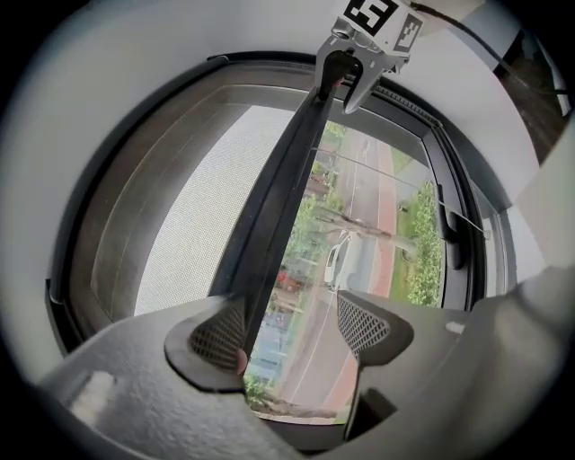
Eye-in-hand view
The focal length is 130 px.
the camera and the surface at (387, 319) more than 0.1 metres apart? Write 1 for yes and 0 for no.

0

